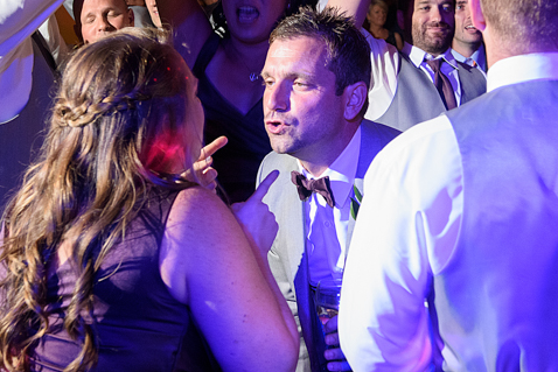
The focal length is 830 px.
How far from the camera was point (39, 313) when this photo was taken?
4.12 feet

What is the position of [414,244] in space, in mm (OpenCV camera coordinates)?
(191, 82, 1160)

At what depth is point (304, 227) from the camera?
1855mm

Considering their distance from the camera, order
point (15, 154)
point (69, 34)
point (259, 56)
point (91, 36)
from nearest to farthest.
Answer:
1. point (15, 154)
2. point (259, 56)
3. point (91, 36)
4. point (69, 34)

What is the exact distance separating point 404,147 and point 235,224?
290mm

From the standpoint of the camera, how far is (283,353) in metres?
1.30

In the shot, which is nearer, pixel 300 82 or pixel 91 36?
pixel 300 82

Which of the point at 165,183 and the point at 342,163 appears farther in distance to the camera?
the point at 342,163

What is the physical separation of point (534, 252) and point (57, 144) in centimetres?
73

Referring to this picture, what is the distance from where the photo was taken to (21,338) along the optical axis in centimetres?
128

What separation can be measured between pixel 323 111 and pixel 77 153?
0.75 meters

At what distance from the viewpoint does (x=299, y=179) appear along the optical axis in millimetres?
1865

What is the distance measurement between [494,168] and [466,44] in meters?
2.94

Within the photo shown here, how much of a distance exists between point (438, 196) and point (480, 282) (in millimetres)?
135

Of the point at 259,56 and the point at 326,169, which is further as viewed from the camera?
the point at 259,56

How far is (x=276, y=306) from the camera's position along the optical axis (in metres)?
1.30

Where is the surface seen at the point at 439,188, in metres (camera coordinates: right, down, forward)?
(0.22, 0.00, 1.14)

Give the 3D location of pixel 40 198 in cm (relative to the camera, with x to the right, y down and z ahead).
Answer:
(-36, 2, 129)

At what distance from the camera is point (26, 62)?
1765 millimetres

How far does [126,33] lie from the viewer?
139cm

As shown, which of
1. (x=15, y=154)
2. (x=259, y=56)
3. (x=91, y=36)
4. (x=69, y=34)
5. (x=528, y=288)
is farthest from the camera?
(x=69, y=34)

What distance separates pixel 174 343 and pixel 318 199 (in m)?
0.68

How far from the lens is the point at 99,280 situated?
1.22 meters
